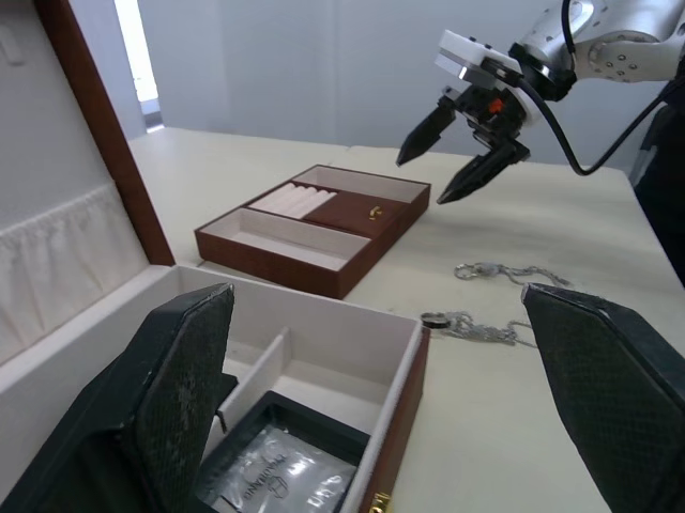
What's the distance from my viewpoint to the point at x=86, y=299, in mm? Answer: Maybe 238 mm.
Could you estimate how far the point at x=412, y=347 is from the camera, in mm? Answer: 202 mm from the camera.
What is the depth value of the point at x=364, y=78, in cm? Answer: Estimated at 77.6 cm.
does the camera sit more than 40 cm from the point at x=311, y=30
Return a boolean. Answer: True
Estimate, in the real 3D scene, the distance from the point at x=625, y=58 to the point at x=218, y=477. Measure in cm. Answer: That's roughly 39.6 cm.
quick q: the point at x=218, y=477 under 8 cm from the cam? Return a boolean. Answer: False
